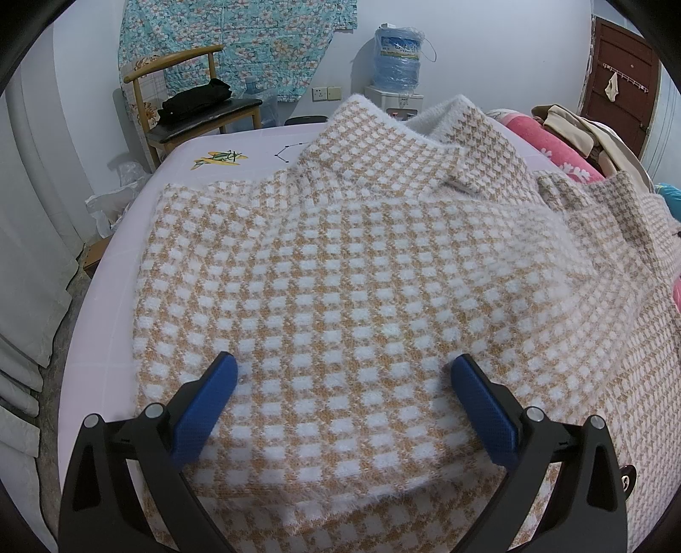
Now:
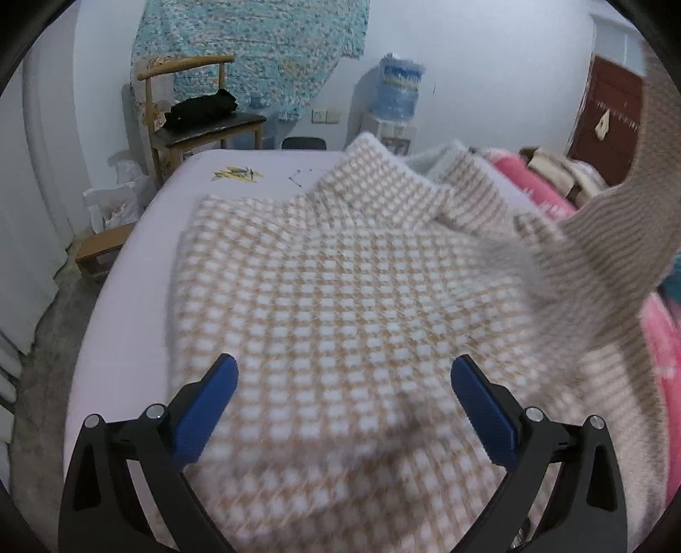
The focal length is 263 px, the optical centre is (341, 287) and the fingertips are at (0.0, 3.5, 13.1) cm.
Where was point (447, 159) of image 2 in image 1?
[454, 116]
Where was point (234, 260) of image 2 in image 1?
[196, 257]
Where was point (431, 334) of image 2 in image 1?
[442, 339]
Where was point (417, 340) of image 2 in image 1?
[422, 349]
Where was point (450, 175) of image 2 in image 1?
[458, 133]
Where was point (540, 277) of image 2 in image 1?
[574, 248]
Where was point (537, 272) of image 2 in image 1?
[569, 243]
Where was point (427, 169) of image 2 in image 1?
[432, 129]
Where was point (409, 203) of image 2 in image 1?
[412, 167]
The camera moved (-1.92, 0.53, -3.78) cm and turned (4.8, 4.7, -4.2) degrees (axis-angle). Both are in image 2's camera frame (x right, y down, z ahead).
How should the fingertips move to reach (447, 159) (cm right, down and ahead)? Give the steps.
Same point in image 1: (454, 116)
Lens distortion: too large to triangulate
Estimated depth ≈ 26.8 cm
Right of the camera ≈ 12.7 cm
Down from the camera ≈ -15.2 cm
From the fingertips = (right, down, depth) − fingertips = (12.7, -15.2, 26.8) − (0.0, 3.5, 13.1) = (12.7, -18.7, 13.7) cm
If I closed now, would that point be between the fingertips? no
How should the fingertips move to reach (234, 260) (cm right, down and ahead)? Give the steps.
Same point in image 1: (196, 257)
Lens distortion: too large to triangulate
Estimated depth ≈ 15.8 cm
Right of the camera ≈ -6.9 cm
Down from the camera ≈ -1.7 cm
From the fingertips = (right, down, depth) − fingertips = (-6.9, -1.7, 15.8) − (0.0, 3.5, 13.1) = (-6.9, -5.2, 2.7) cm
If I closed now, would that point be between the fingertips? no
